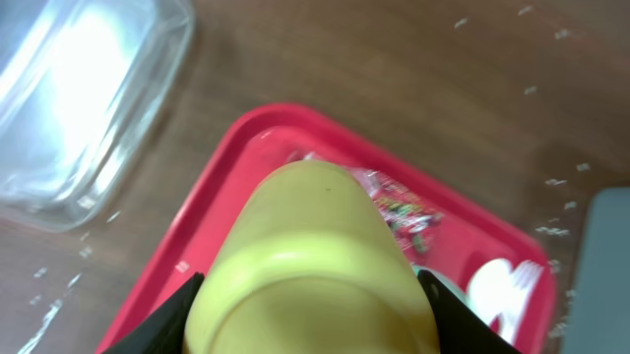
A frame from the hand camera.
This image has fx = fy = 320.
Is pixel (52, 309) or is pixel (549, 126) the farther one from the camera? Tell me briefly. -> Pixel (549, 126) sits farther back.
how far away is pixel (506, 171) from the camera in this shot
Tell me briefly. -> 296 millimeters or so.
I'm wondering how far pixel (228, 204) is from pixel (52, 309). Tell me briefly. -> That's roughly 132 millimeters.
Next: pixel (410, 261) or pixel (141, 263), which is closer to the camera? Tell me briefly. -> The nearer one is pixel (141, 263).
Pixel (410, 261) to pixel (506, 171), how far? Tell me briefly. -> About 129 millimeters.
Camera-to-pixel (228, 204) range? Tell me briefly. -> Roughly 240 millimeters from the viewpoint.
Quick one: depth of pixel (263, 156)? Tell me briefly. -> That's 250 millimeters.
